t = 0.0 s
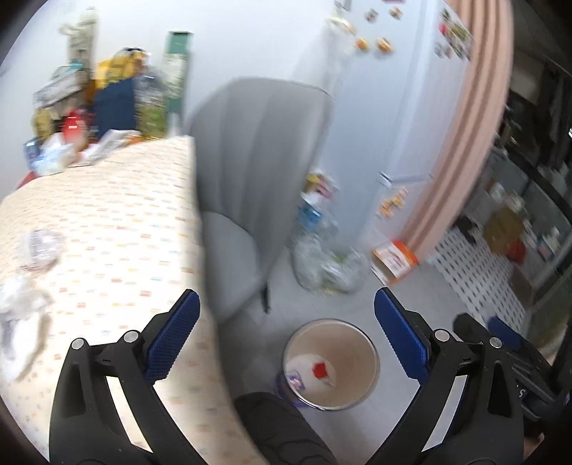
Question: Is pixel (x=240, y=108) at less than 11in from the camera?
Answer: no

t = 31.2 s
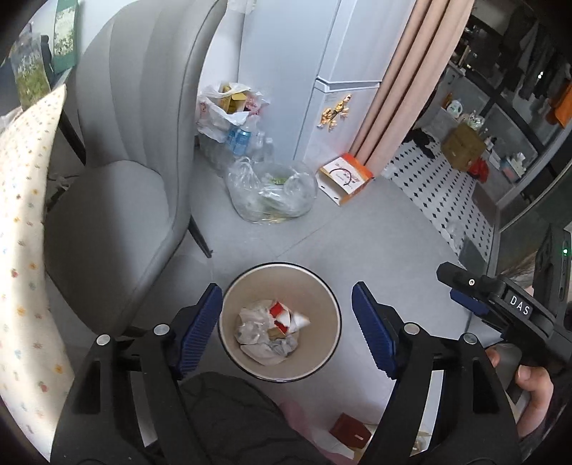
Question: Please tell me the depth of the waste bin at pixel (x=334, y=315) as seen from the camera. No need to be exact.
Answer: roughly 17in

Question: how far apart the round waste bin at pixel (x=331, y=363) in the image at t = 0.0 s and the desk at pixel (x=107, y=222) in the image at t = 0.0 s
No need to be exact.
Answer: roughly 29in

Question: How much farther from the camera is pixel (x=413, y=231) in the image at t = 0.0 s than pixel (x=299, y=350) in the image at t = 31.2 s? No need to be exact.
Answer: 27in

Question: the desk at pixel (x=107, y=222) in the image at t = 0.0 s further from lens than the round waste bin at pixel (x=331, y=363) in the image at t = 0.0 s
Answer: no

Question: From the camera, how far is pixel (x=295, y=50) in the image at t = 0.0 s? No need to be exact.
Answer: roughly 31in

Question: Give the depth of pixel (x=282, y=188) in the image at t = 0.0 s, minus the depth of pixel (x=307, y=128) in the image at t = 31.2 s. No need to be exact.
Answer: -13in

